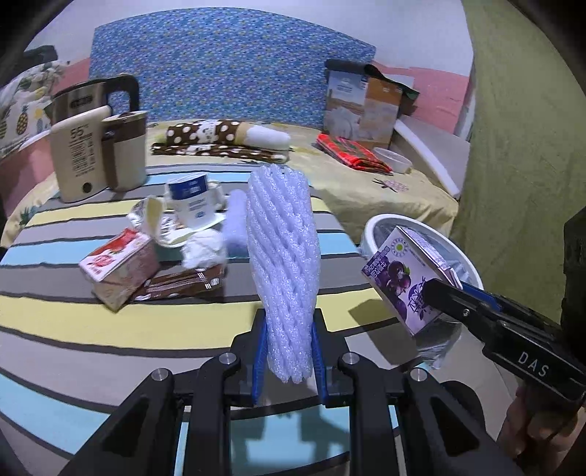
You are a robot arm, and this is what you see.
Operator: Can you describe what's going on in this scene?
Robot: A black gripper holds a pale, textured strip above a striped surface scattered with cartons, wrappers and other odds and ends. To the right, a hand-held gripper holds a small carton over a lined bin. Behind them is a bed or couch with more items lying on it.
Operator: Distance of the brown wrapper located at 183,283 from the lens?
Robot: It's 18.6 centimeters away.
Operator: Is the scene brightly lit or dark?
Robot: Fairly bright and evenly lit
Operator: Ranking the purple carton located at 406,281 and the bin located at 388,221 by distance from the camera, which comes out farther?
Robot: The bin is more distant.
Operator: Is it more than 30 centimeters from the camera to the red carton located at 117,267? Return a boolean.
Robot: false
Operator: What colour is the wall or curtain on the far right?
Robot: It is olive green.
